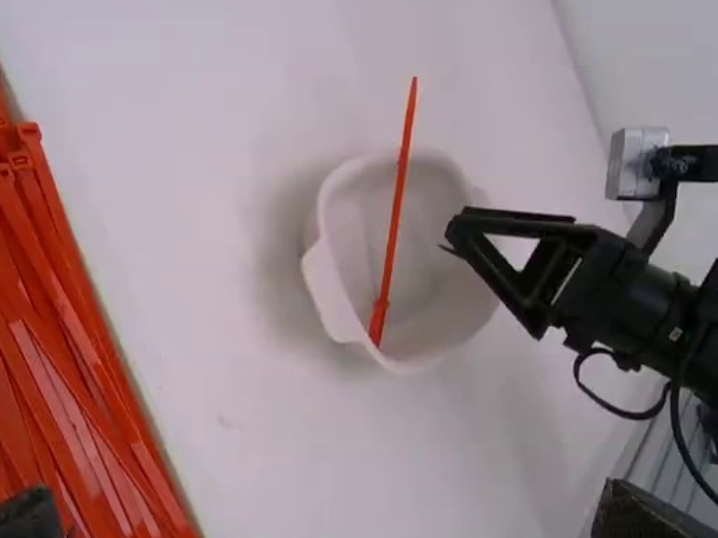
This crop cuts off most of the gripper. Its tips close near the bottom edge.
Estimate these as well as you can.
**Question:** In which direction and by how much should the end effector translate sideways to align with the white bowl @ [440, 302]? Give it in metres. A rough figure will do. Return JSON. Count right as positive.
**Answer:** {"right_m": 0.09}

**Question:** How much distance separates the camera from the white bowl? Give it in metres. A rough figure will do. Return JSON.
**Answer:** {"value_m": 0.45}

